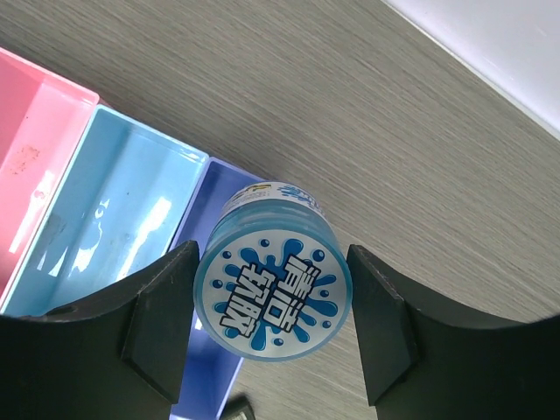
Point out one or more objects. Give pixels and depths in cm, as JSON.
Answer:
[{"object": "purple bin", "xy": [203, 350], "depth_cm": 29.3}, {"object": "round pale blue jar", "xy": [273, 296], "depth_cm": 13.1}]

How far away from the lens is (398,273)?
0.11 meters

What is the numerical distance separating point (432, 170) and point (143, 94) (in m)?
0.27

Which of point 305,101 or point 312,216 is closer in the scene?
point 312,216

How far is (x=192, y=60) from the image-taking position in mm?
285

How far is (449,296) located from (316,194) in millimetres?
170

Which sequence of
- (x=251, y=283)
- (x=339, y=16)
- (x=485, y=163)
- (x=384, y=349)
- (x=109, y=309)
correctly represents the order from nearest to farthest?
1. (x=109, y=309)
2. (x=384, y=349)
3. (x=251, y=283)
4. (x=339, y=16)
5. (x=485, y=163)

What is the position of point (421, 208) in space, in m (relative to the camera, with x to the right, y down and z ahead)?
(0.135, -0.001, 0.328)

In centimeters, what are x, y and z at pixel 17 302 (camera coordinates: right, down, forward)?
(-16.8, 5.9, 21.6)

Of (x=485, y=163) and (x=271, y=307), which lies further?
(x=485, y=163)

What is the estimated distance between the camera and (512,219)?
0.35m

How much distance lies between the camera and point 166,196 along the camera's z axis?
28.3cm

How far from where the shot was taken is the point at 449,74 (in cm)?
32.8

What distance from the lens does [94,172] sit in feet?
0.80

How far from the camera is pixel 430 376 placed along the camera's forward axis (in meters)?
0.07

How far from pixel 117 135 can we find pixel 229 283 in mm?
191

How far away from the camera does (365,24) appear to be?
1.021ft

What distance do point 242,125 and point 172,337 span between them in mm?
220
